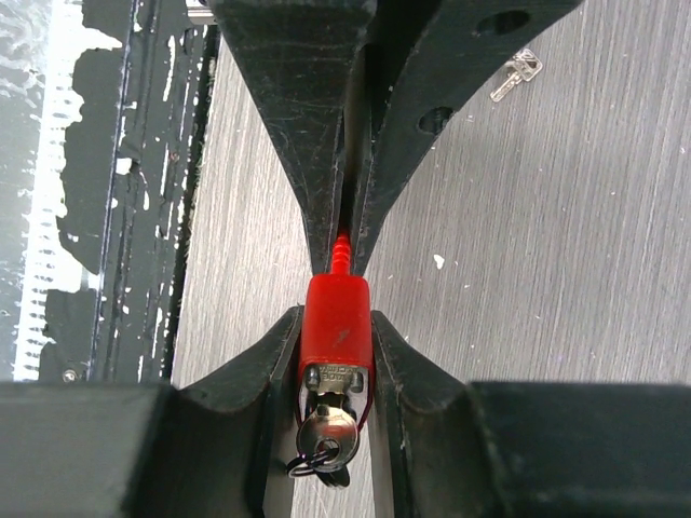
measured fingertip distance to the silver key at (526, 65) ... 25.6 cm
